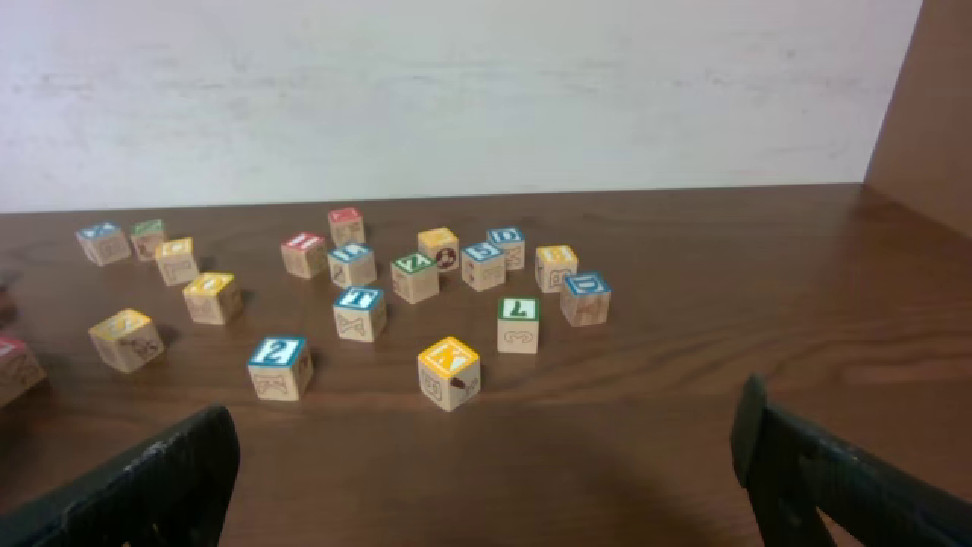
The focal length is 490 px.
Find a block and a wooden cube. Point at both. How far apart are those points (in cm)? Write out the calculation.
Block: at (450, 380), depth ≈ 30.2 cm
Wooden cube: at (126, 339), depth ≈ 34.1 cm
Difference in the image plane ≈ 22.9 cm
Depth difference = 34.1 - 30.2 = 3.9 cm
Straight-line distance = √(difference in the image plane² + depth difference²) = √(22.9² + 3.9²) = 23.2 cm
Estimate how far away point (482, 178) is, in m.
0.612
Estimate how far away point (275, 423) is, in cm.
31.1
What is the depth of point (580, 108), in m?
0.577
